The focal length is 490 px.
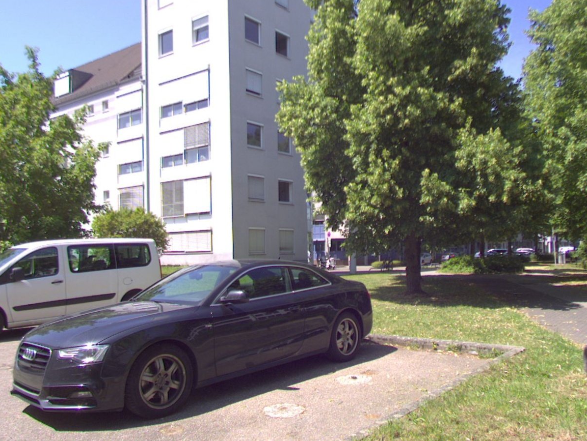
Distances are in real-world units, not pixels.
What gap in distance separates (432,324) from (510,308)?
154 inches

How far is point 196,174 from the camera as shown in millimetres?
29154

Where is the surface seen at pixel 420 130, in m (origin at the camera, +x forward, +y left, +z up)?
(12.36, -3.20, 2.18)

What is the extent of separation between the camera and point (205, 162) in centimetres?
2909

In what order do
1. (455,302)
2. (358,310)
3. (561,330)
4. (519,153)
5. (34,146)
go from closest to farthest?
(358,310)
(561,330)
(519,153)
(455,302)
(34,146)

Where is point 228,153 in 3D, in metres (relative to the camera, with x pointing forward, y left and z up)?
(27.87, 3.66, 3.66)

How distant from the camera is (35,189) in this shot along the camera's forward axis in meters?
17.0

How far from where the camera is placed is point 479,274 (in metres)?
27.2

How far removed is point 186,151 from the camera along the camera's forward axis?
2982cm

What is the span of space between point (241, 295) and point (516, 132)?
428 inches

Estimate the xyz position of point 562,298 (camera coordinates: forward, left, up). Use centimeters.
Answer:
(1383, -767, -216)

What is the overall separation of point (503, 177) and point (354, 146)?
3.74 m

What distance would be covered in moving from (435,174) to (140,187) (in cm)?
2448

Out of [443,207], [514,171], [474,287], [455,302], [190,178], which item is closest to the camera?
[514,171]

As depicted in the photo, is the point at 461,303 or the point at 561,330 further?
the point at 461,303

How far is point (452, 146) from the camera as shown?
12692 mm

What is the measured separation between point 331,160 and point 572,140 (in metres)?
6.65

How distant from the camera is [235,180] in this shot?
27.9 meters

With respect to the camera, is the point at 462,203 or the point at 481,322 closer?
the point at 481,322

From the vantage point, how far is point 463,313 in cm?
1066

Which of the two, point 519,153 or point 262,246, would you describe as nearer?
point 519,153

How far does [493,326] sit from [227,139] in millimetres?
21371

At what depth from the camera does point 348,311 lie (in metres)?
6.54
